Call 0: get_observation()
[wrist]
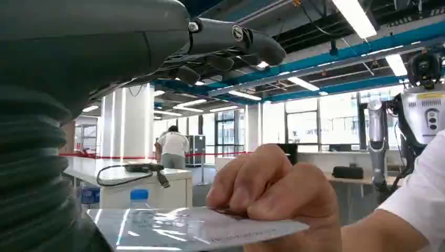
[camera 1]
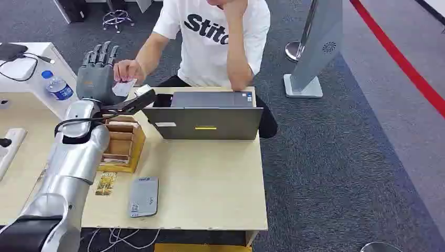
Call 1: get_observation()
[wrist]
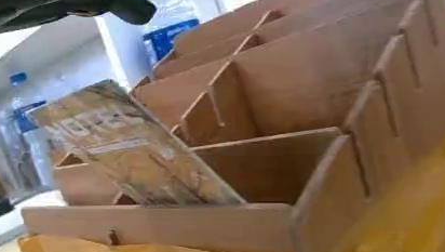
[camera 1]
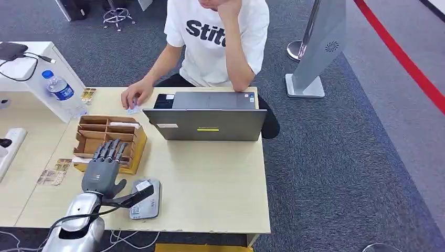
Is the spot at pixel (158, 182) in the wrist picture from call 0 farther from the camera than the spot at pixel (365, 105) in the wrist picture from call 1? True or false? True.
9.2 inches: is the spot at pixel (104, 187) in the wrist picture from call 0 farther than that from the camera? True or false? True.
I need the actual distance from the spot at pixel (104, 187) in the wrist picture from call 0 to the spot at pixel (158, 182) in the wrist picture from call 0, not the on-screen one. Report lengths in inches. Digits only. 3.9
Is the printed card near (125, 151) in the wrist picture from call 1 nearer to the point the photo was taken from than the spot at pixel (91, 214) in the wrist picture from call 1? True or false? True.
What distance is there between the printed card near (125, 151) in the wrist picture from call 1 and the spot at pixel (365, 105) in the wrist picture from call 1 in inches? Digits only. 2.8
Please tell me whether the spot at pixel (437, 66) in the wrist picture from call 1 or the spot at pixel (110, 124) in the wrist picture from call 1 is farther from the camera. spot at pixel (437, 66) in the wrist picture from call 1
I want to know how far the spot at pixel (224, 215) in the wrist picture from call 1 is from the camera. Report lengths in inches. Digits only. 5.2
